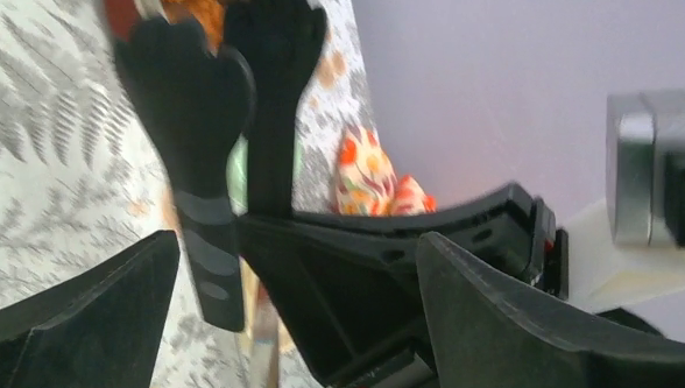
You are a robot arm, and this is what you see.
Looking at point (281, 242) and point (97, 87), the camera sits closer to point (281, 242).
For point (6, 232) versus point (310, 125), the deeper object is point (310, 125).
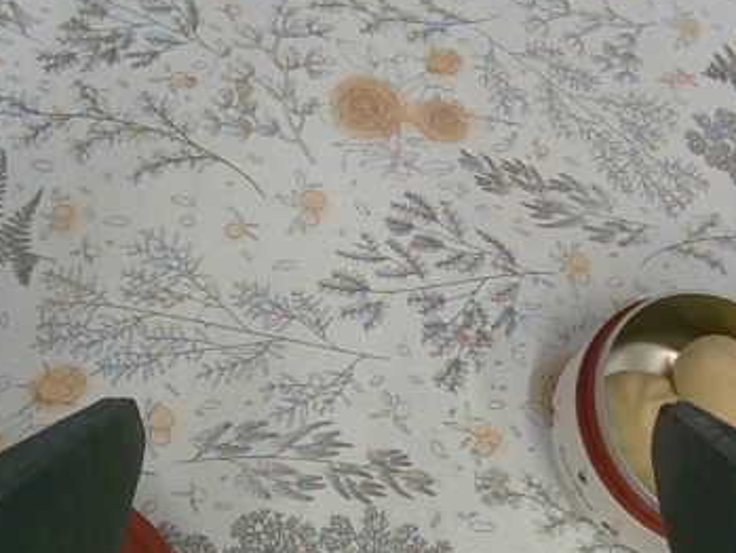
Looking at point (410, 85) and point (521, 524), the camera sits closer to point (521, 524).
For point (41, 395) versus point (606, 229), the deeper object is point (606, 229).
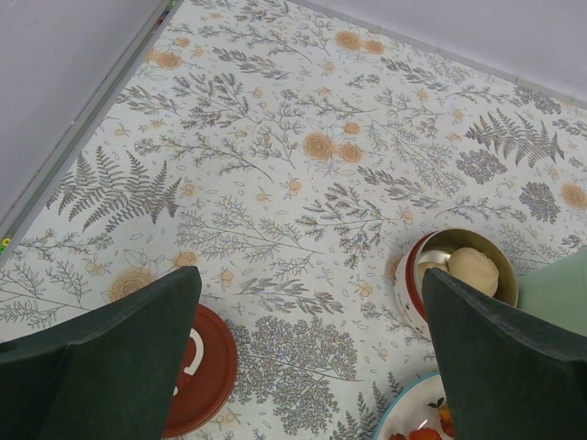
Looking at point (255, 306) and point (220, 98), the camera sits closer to point (255, 306).
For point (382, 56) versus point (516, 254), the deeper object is point (382, 56).
